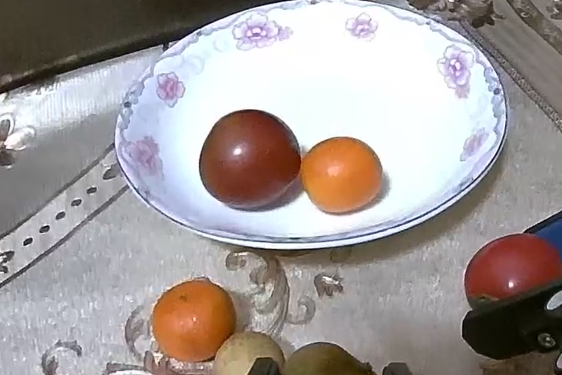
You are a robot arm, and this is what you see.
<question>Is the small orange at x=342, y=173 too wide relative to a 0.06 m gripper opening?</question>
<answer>no</answer>
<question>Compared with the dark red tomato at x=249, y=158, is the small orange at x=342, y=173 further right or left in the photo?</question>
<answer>right</answer>
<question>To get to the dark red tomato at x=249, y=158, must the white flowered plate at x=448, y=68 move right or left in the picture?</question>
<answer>left</answer>
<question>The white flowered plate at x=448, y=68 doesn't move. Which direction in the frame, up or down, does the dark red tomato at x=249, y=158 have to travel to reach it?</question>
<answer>up</answer>
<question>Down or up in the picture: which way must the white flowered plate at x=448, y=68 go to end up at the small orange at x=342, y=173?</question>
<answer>down</answer>
